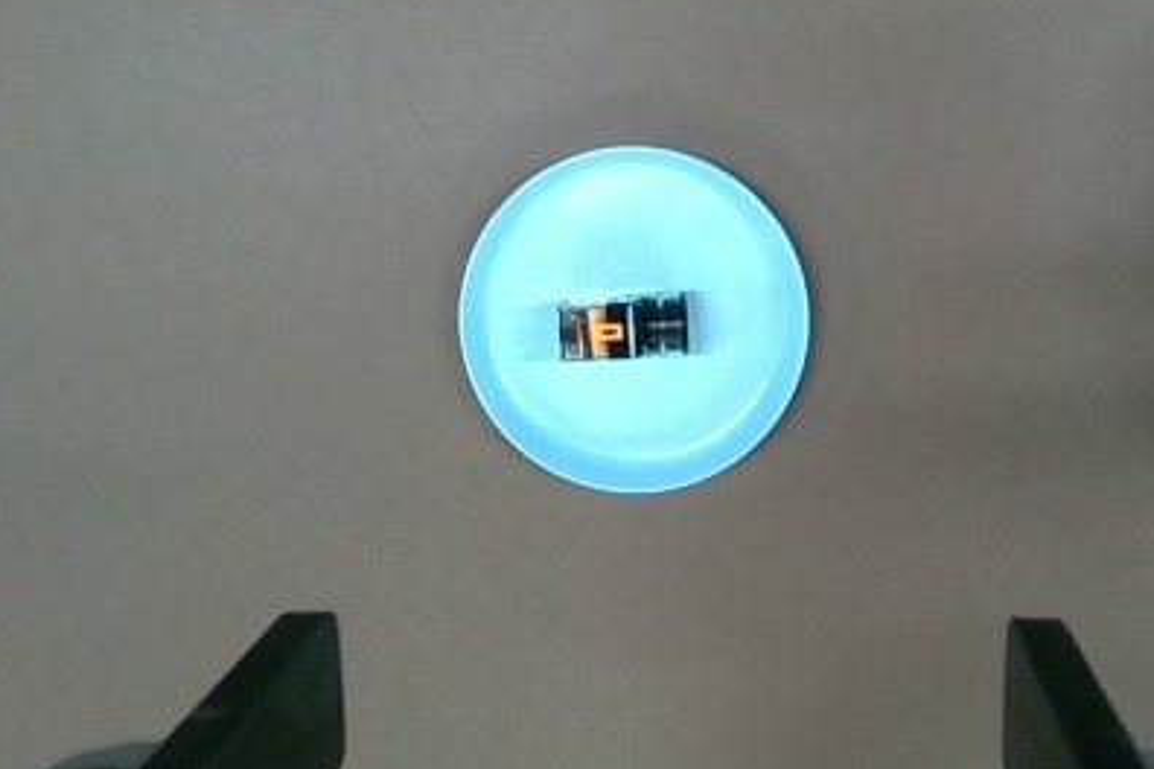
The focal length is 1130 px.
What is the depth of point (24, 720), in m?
0.639
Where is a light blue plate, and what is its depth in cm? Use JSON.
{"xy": [627, 219], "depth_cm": 60.9}
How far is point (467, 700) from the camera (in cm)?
63.7
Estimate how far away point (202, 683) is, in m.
0.637
